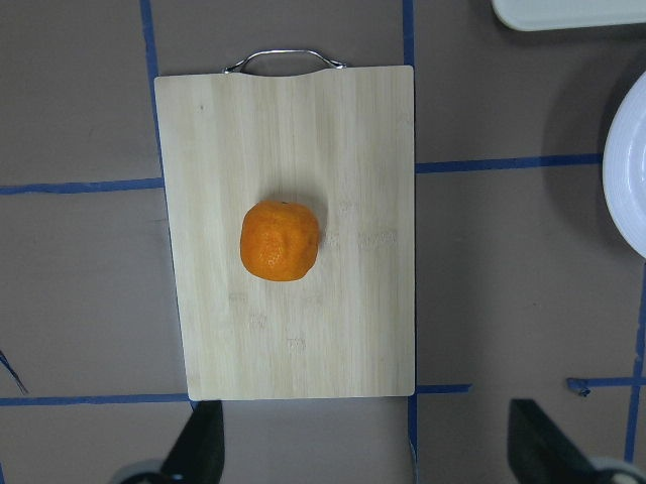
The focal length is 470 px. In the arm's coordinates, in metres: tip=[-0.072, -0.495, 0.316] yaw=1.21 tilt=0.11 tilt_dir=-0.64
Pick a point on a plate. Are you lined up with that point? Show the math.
Plate: at (624, 153)
Going straight down, the gripper lands at: (347, 236)
Error right in the picture ≈ 0.249 m
Error up in the picture ≈ 0.078 m
Picture right, in the arm's axes = (cos(yaw), sin(yaw)) = (cos(1.21), sin(1.21)) = (0.353, 0.936)
Picture up, in the arm's axes = (-sin(yaw), cos(yaw)) = (-0.936, 0.353)
Move = error right × picture right + error up × picture up = 0.249 × (0.353, 0.936) + 0.078 × (-0.936, 0.353) = (0.015, 0.261) m
Target = tip + move = (-0.072, -0.495) + (0.015, 0.261) = (-0.057, -0.234) m
Distance to move = √(0.015² + 0.261²) = 0.261 m
Lined up (within 0.02 m)? 0.261 ≥ 0.02, so no
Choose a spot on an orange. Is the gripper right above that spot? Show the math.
Orange: at (279, 239)
Going straight down, the gripper lands at: (347, 236)
Error right in the picture ≈ -0.060 m
Error up in the picture ≈ 0.011 m
Picture right, in the arm's axes = (cos(yaw), sin(yaw)) = (cos(1.21), sin(1.21)) = (0.353, 0.936)
Picture up, in the arm's axes = (-sin(yaw), cos(yaw)) = (-0.936, 0.353)
Move = error right × picture right + error up × picture up = -0.060 × (0.353, 0.936) + 0.011 × (-0.936, 0.353) = (-0.031, -0.052) m
Target = tip + move = (-0.072, -0.495) + (-0.031, -0.052) = (-0.103, -0.547) m
Distance to move = √((-0.031)² + (-0.052)²) = 0.061 m
Lined up (within 0.02 m)? 0.061 ≥ 0.02, so no
